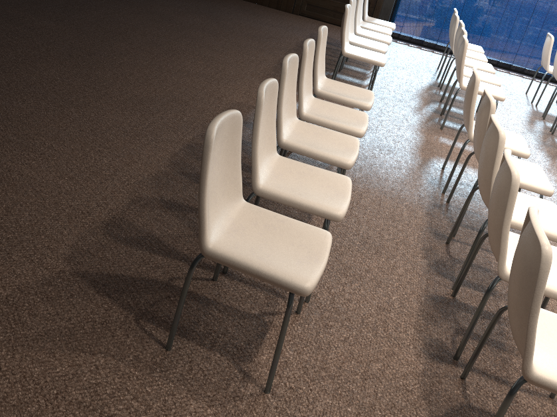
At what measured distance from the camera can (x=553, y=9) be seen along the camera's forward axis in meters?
8.83

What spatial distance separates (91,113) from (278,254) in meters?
2.40

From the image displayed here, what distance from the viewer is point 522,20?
900 centimetres

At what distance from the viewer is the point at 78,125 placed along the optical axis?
3853 mm

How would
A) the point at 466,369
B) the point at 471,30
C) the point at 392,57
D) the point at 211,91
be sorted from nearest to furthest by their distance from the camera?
1. the point at 466,369
2. the point at 211,91
3. the point at 392,57
4. the point at 471,30

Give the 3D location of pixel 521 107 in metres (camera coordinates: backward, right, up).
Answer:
(-7.37, 3.07, 1.28)

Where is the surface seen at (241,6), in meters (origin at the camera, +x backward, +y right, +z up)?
(-9.10, -0.59, 3.28)

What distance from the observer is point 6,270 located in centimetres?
249

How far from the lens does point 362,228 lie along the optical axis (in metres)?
3.58

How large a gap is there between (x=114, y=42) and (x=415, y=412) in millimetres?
4675

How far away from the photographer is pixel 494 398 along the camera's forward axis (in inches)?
102

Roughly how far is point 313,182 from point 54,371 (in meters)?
1.41

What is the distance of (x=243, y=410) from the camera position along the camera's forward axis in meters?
2.21

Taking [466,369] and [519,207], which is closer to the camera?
[466,369]

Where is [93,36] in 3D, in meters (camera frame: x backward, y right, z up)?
(-5.72, -1.89, 1.75)

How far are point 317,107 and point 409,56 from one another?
17.0ft

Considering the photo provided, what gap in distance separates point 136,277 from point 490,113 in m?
2.24

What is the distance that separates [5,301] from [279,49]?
541 centimetres

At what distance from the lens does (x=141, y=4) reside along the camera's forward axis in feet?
24.7

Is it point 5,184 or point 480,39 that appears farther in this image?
point 480,39

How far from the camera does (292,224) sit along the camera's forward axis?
8.07 feet

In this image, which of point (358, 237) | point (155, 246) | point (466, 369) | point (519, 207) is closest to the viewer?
point (466, 369)

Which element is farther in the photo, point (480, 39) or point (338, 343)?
point (480, 39)
